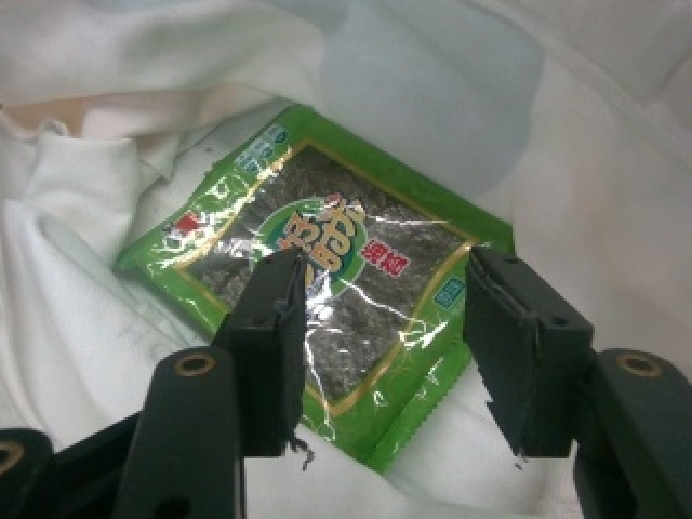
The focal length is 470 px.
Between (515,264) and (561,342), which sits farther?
(515,264)

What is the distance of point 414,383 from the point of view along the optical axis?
6.39 inches

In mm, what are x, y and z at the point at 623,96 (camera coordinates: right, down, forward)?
(65, -38, 109)

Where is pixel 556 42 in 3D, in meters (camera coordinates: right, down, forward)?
(0.054, -0.056, 0.119)

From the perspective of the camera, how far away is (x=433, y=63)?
16.5 centimetres

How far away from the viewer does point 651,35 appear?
9.5 cm

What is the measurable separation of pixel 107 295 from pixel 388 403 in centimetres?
10.8

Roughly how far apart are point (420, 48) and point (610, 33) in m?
0.074

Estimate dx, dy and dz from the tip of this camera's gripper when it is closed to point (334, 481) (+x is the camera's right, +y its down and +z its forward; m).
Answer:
(-0.013, 0.064, 0.037)

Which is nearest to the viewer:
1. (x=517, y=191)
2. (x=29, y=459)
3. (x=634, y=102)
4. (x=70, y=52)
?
(x=29, y=459)

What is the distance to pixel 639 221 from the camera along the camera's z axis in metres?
0.124

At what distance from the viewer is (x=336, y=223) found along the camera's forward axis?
199mm

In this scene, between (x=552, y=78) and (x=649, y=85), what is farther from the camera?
(x=552, y=78)

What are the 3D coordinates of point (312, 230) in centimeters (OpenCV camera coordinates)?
(-1.4, -1.2, 20.0)

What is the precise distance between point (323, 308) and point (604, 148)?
0.109 m

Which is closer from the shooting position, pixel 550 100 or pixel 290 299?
pixel 290 299

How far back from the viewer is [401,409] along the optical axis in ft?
0.523

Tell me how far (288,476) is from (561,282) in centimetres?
11.1

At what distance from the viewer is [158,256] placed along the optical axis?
20.0 centimetres

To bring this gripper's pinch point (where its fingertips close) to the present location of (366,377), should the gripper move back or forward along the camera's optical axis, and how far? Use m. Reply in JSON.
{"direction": "forward", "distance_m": 0.054}

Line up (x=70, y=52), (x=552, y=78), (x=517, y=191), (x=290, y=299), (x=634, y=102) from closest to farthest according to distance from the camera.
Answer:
(x=290, y=299) → (x=634, y=102) → (x=552, y=78) → (x=517, y=191) → (x=70, y=52)

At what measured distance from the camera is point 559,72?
0.468 ft

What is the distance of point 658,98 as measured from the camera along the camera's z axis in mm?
101

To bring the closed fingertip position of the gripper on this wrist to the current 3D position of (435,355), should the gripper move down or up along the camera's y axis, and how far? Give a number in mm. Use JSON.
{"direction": "down", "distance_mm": 28}

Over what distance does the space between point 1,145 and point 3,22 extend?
58 mm

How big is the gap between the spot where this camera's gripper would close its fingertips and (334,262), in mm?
80

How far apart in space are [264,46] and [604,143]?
5.51 inches
